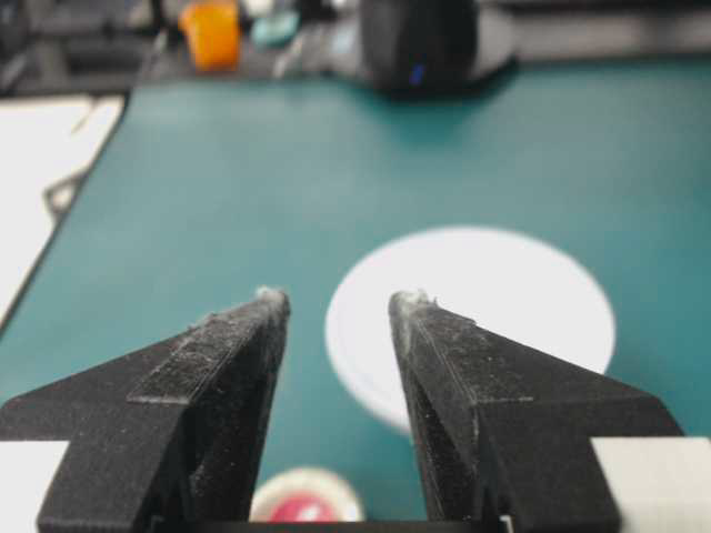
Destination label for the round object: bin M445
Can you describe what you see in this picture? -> Two dark gripper fingers reach over a teal surface with a round white object and a smaller round red and white item, with blurry clutter in the background.
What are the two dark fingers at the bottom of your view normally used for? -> They are normally used for gripping and holding objects.
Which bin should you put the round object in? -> The round object should go in bin M445.
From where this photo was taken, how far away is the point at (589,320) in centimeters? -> 40.6 cm
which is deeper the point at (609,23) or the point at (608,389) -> The point at (609,23)
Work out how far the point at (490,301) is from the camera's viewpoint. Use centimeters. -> 46.1 cm
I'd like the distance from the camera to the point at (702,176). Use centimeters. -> 59.1 cm
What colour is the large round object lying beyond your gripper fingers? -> White
